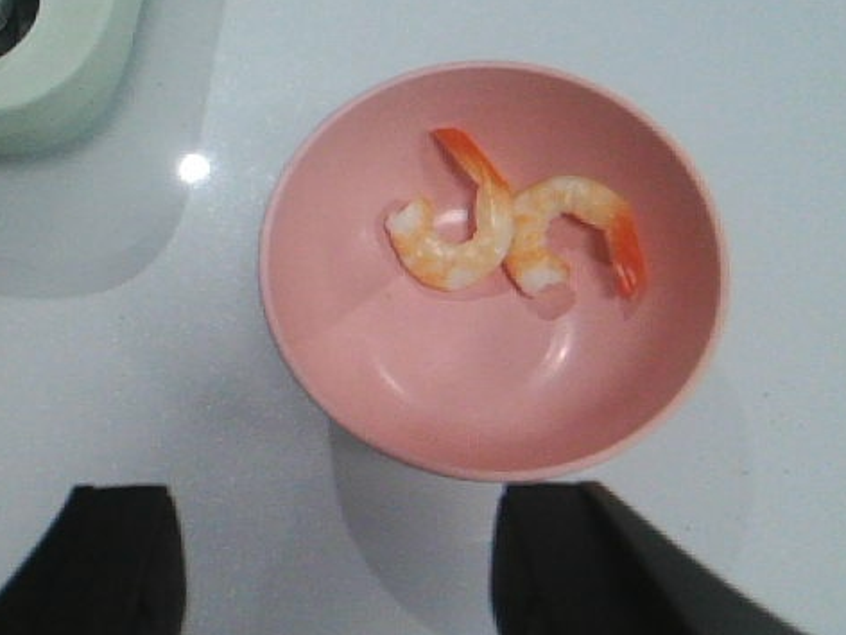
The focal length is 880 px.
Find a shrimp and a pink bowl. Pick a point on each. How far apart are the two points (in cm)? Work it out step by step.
Shrimp: at (440, 262), depth ≈ 30.0 cm
Pink bowl: at (479, 382), depth ≈ 29.3 cm
Offset across the image ≈ 4.2 cm
Depth offset = 30.0 - 29.3 = 0.7 cm
Total distance = sqrt(offset across the image^2 + depth offset^2) = sqrt(4.2^2 + 0.7^2) = 4.3 cm
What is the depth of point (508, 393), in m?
0.29
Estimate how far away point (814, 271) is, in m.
0.31
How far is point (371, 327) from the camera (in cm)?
30.0
